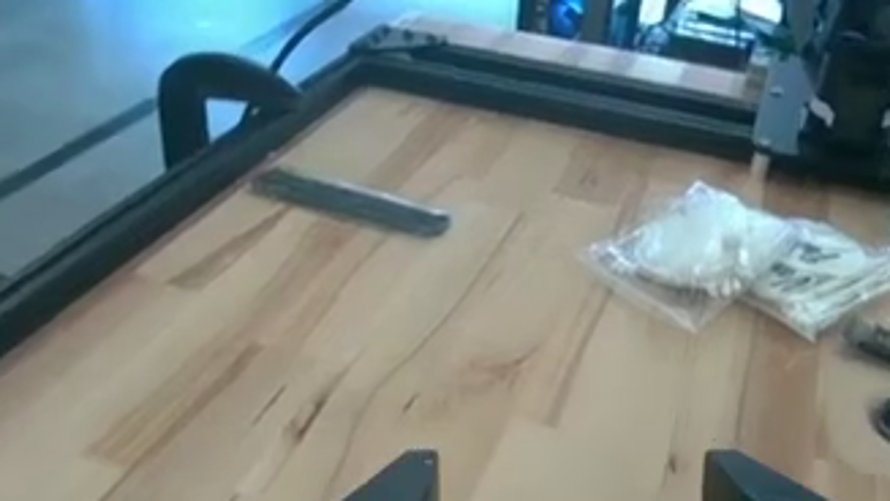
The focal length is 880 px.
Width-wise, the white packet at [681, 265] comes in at 3 in.
